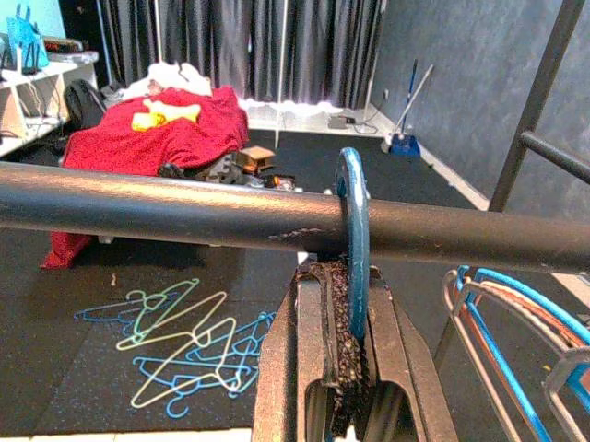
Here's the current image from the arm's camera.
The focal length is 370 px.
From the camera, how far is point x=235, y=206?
10.7 cm
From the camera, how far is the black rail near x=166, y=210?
10.5 cm
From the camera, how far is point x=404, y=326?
7.5 cm
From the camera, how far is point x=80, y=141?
120.6 cm
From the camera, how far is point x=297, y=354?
7.0 cm
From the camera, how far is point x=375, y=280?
9.6 cm
